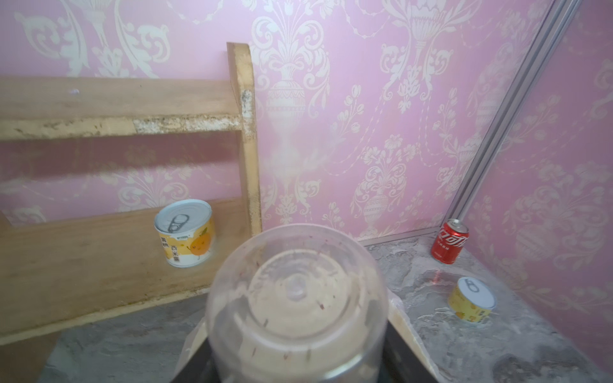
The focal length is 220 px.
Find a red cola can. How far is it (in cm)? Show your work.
Position in the image: (452, 237)
Opposite edges: (438, 260), (461, 221)
Span in pixels = √((461 − 438)² + (260 − 221)²) = 45 px
Actual span ≈ 12.3 cm
Depth = focal length × actual span / span in pixels = 220 × 12.3 / 45 = 60.1 cm
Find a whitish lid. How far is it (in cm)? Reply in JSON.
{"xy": [473, 288], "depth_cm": 49.8}
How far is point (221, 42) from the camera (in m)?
0.355
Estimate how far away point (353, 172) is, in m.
0.562
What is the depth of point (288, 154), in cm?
48.5
